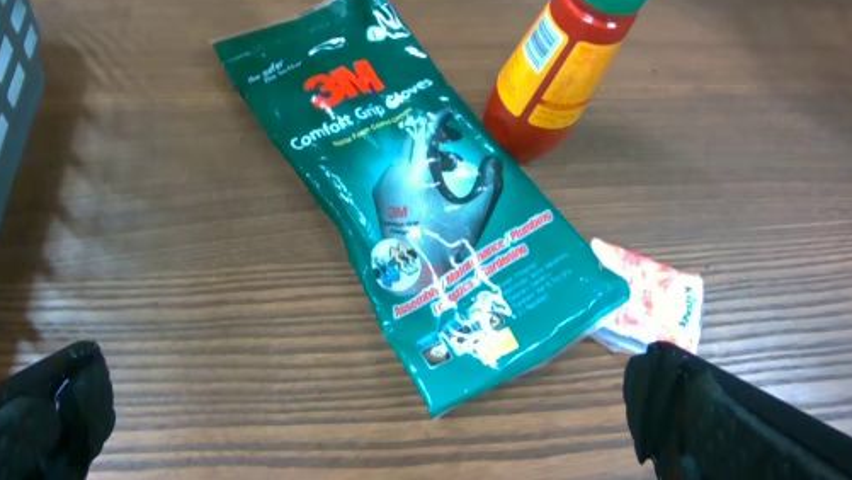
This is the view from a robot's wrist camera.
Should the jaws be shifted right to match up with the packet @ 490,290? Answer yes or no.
Yes.
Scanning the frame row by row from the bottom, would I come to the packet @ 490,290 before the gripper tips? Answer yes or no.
No.
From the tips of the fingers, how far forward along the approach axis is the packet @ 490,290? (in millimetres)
185 millimetres.
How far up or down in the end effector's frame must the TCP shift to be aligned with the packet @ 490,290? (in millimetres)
Down: 126 millimetres.
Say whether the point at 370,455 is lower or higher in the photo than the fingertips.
Lower.
